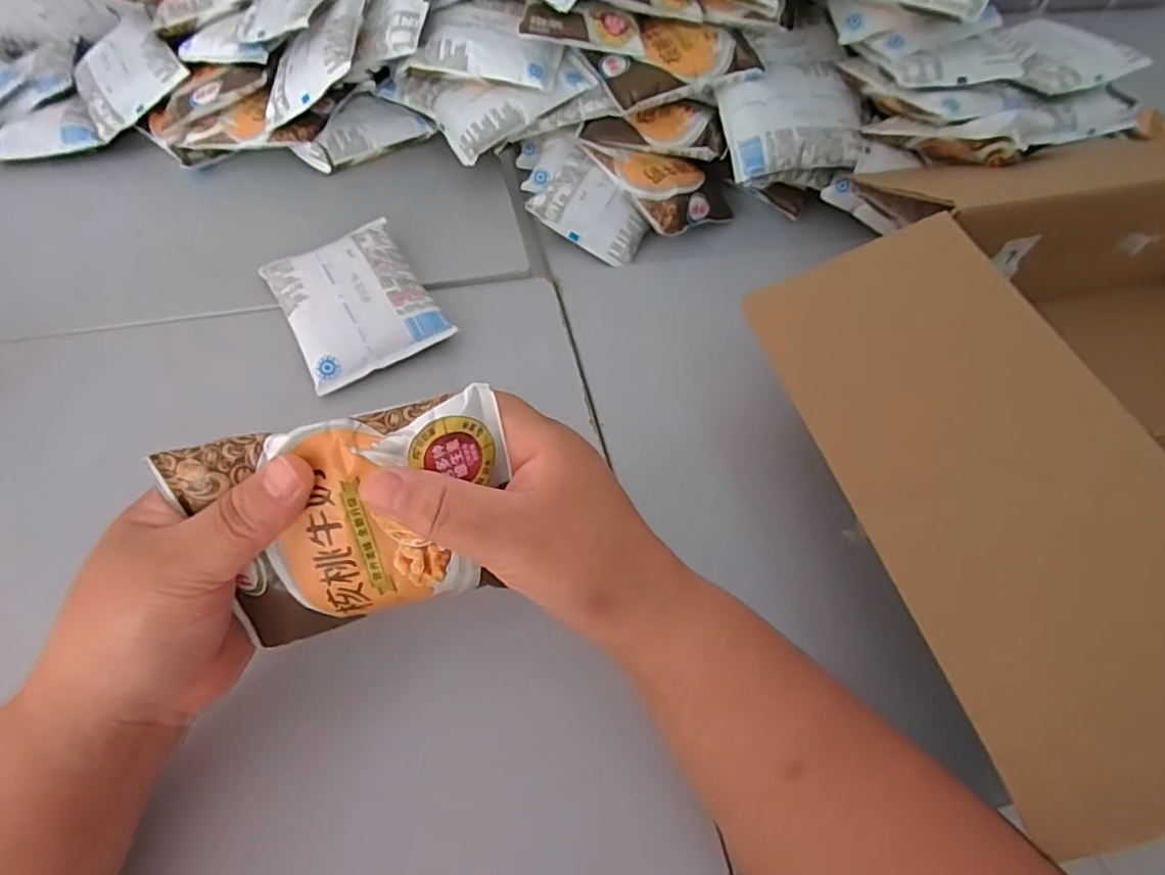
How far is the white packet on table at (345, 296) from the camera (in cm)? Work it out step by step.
Edge pixels: (315, 393), (455, 326)
True span ≈ 10.9 cm
Apparent span = √((455 - 315)² + (393 - 326)²) = 155 px
Focal length ≈ 600 px
Distance from the camera = focal length · true span / apparent span = 600 · 10.9 / 155 = 42.2 cm
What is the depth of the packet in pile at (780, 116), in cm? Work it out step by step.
Edge pixels: (723, 130), (861, 110)
True span ≈ 11.3 cm
Apparent span = √((861 - 723)² + (130 - 110)²) = 139 px
Distance from the camera = focal length · true span / apparent span = 600 · 11.3 / 139 = 48.8 cm
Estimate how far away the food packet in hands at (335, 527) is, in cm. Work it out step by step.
Edge pixels: (163, 496), (501, 423)
True span ≈ 14.0 cm
Apparent span = √((501 - 163)² + (496 - 423)²) = 346 px
Distance from the camera = focal length · true span / apparent span = 600 · 14.0 / 346 = 24.3 cm
